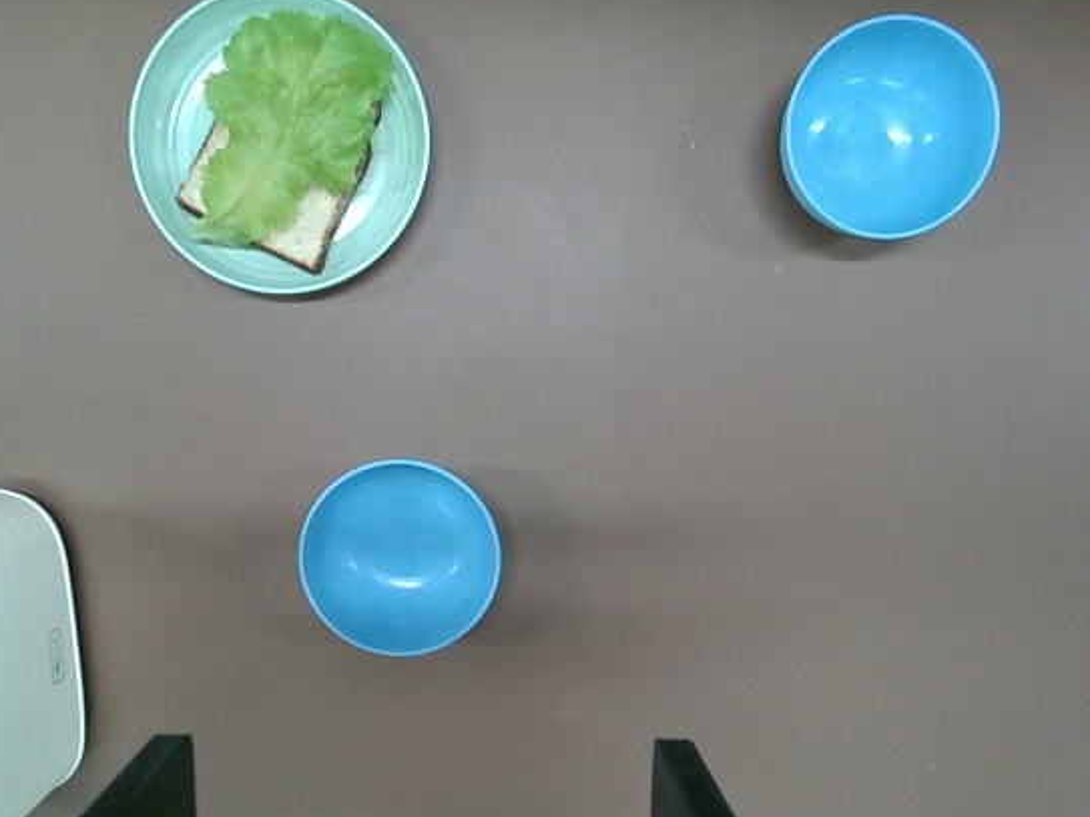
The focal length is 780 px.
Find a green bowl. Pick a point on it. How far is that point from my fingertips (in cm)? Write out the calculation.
Where the fingertips would meet: at (427, 756), depth ≈ 16.4 cm
Green bowl: at (173, 117), depth ≈ 52.0 cm
Ahead = object depth - fingertip depth = 52.0 - 16.4 = 35.6 cm
Right of the fingertips ≈ -19.3 cm
Down from the fingertips ≈ -29.4 cm
Total distance = √(ahead² + right² + down²) = √(35.6² + (-19.3)² + (-29.4)²) = 50.0 cm
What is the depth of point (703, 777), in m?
0.132
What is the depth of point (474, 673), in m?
0.582
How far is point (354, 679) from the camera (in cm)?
58.3
